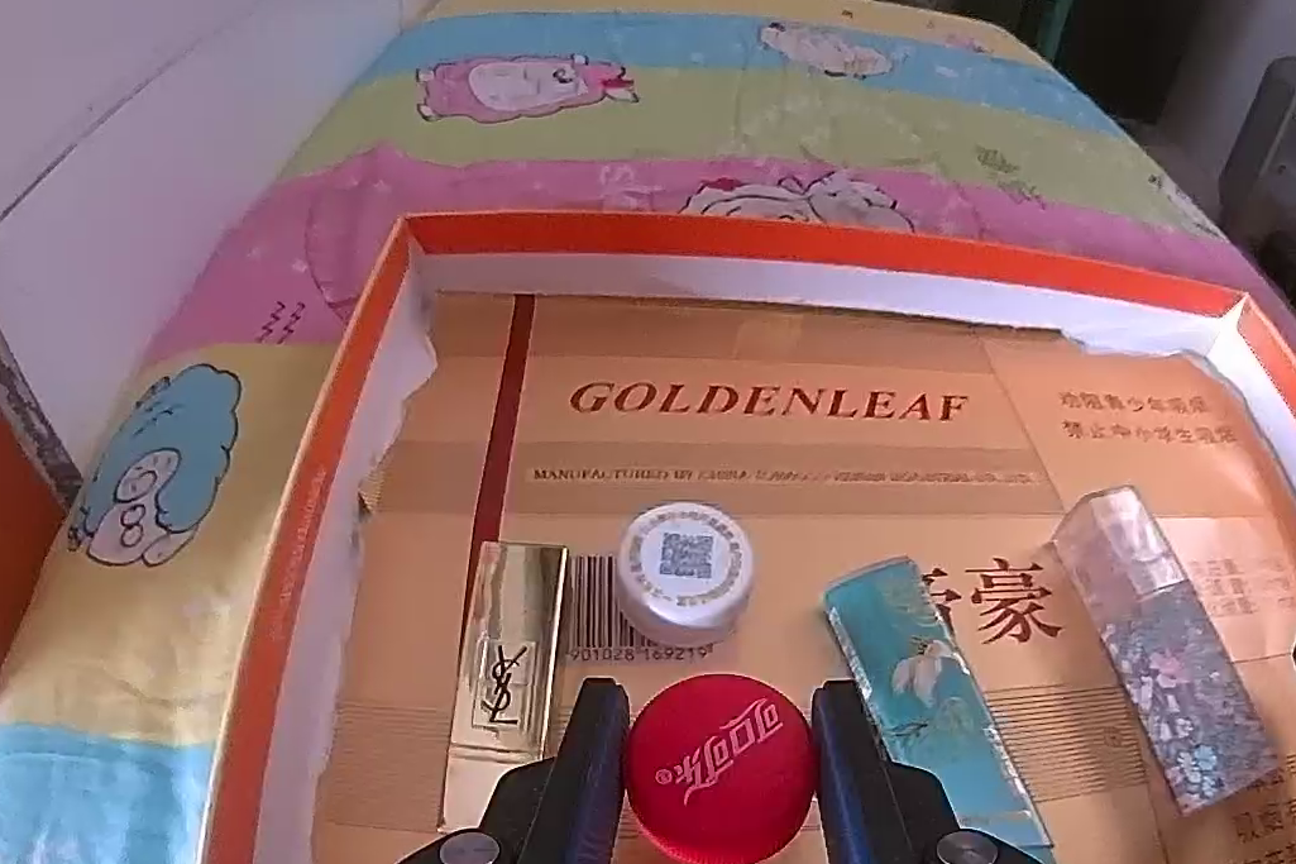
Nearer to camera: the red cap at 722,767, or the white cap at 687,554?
The red cap.

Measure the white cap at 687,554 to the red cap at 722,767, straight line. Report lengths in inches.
2.3 inches.

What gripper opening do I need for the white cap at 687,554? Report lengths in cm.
2.8 centimeters.

